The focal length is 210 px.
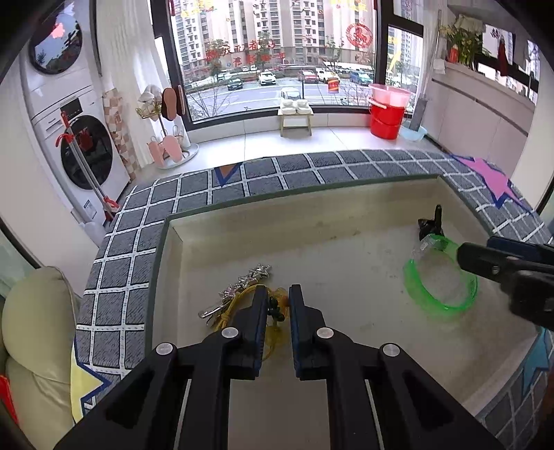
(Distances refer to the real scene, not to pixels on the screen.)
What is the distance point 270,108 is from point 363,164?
1.68m

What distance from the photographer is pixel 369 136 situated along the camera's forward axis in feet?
5.12

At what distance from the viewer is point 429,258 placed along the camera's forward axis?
0.15 meters

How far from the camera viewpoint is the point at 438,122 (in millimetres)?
1303

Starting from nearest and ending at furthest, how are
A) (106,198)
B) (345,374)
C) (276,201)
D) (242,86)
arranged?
(345,374), (276,201), (106,198), (242,86)

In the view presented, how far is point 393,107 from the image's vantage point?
1278 millimetres

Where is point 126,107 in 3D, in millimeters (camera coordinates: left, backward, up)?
(1137, -1065, 961)

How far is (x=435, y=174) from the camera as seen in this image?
188 mm

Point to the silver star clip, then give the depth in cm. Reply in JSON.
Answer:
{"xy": [242, 287], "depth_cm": 14.5}

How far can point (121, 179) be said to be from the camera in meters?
1.22

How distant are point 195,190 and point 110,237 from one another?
0.12m

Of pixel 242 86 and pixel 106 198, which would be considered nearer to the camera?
pixel 106 198

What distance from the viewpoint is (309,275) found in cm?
15.6

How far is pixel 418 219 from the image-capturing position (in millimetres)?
175

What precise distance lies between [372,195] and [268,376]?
0.566ft

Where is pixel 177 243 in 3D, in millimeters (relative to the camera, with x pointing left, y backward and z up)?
(88, -171, -6)

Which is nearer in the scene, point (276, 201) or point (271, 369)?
point (271, 369)

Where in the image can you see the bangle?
[440,277]

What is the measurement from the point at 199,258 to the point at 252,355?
0.12 metres
